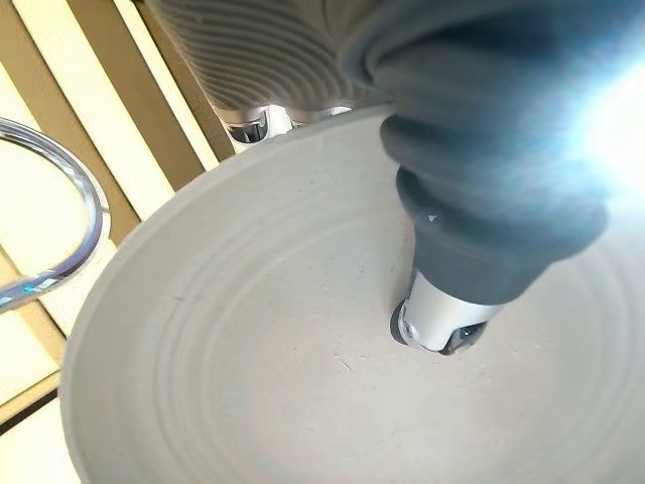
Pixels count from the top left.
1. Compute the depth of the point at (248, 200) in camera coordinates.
8.6 centimeters
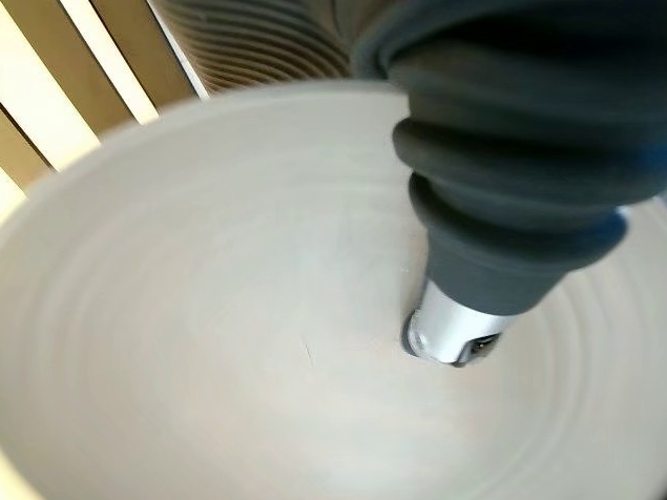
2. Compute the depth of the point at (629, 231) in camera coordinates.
7.1 centimeters
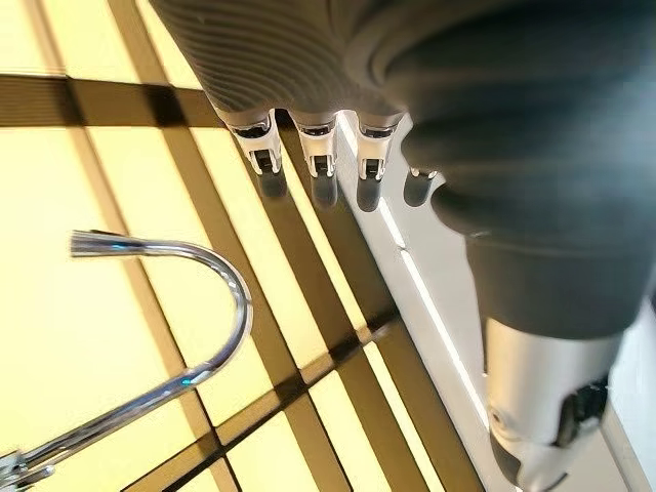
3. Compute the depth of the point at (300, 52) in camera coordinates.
7.2 centimeters
